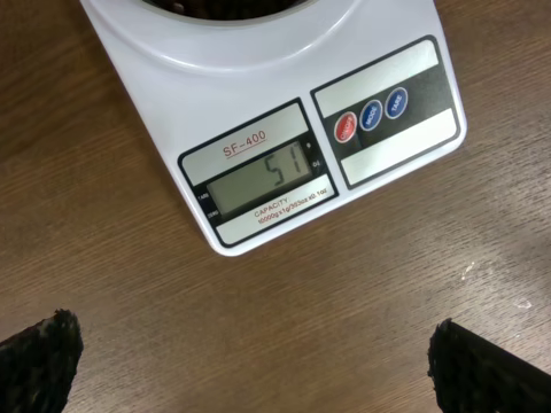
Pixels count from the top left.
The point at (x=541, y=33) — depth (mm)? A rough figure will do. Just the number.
215

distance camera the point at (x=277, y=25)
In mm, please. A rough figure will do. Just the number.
166

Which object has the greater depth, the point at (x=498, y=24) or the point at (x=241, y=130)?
point at (x=498, y=24)

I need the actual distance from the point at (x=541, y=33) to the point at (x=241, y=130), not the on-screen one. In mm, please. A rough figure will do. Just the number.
181

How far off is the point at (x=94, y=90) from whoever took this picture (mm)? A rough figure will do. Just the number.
192

